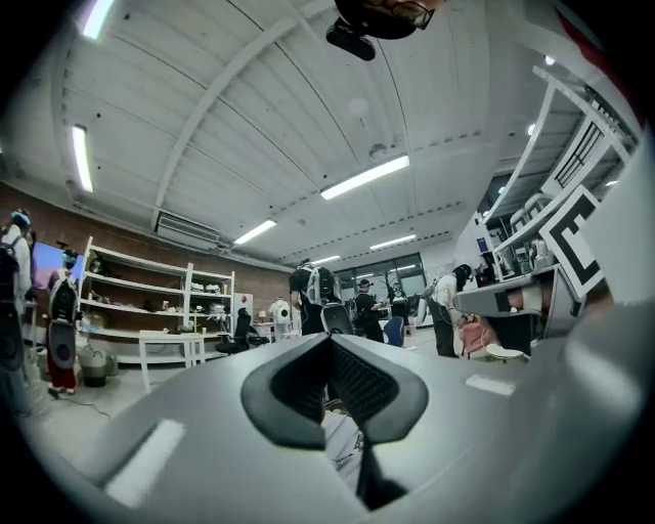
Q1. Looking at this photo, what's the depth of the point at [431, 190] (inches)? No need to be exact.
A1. 99 in.

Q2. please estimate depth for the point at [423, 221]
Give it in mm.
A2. 3559 mm.

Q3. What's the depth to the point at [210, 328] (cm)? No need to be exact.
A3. 273 cm.

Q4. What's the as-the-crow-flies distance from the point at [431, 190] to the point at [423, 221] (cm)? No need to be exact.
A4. 121 cm.

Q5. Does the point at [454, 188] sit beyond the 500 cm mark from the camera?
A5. No.

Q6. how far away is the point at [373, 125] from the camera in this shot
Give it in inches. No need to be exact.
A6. 56 in.

